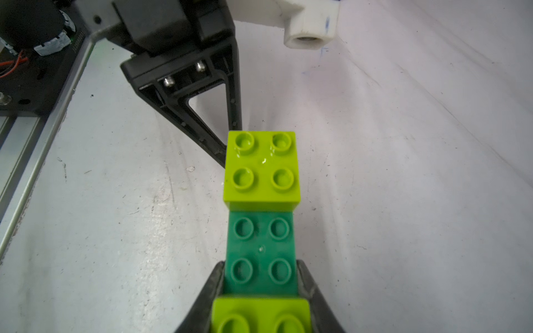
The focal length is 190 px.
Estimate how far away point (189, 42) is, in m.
0.10
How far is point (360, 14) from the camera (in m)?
0.29
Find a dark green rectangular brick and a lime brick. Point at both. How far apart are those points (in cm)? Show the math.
Dark green rectangular brick: at (261, 245), depth ~ 7.7 cm
Lime brick: at (261, 179), depth ~ 7.7 cm
Gap in the image plane ~ 2.5 cm
Depth gap = 7.7 - 7.7 = 0.0 cm
Total distance = sqrt(gap in the image plane**2 + depth gap**2) = sqrt(2.5**2 + 0.0**2) = 2.5 cm
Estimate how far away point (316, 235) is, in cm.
16.6
